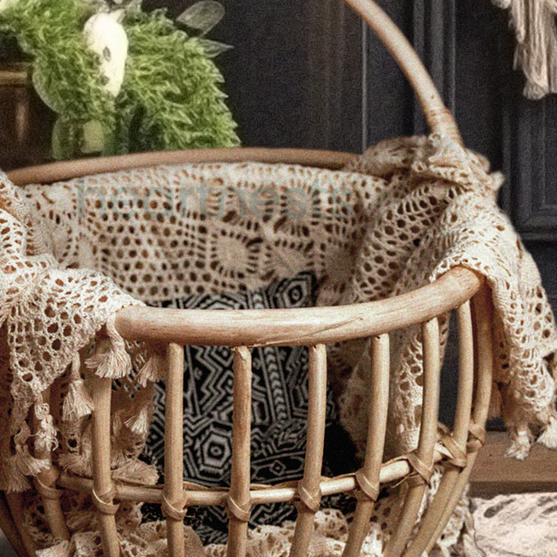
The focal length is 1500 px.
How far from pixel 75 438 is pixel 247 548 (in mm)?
199

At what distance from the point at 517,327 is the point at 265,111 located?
33.9 inches

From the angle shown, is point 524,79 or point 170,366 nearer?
point 170,366

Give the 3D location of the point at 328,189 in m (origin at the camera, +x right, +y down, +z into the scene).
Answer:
(0.06, -0.11, 1.82)

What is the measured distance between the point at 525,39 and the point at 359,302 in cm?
60

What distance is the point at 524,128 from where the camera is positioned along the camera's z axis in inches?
86.4

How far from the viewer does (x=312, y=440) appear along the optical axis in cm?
129

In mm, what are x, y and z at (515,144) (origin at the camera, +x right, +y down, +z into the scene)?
(346, -196, 2204)

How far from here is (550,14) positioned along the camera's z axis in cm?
213

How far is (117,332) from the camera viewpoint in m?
1.26

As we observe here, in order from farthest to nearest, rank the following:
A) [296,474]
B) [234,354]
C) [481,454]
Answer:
[481,454]
[296,474]
[234,354]

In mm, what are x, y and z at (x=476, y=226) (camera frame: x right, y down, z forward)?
(195, -52, 1492)

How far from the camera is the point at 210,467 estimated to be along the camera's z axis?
174 centimetres

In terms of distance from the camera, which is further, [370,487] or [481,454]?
[481,454]

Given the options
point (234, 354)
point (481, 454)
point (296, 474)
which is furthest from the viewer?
point (481, 454)

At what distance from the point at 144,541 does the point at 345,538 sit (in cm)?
20

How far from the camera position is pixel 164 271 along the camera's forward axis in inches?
71.4

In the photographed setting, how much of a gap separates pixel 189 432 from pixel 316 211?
0.31m

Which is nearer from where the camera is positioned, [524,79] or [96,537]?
[96,537]

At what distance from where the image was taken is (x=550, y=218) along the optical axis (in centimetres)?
222

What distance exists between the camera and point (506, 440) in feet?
7.31

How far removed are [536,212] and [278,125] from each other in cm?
40

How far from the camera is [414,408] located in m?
1.51
